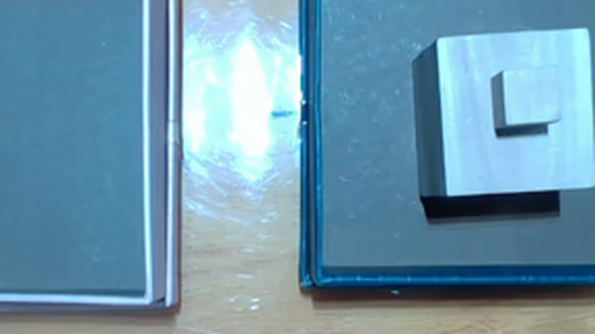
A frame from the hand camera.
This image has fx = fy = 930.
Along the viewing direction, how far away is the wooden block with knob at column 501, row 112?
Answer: 34.8 cm
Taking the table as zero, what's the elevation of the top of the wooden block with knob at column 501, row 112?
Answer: 8.7 cm
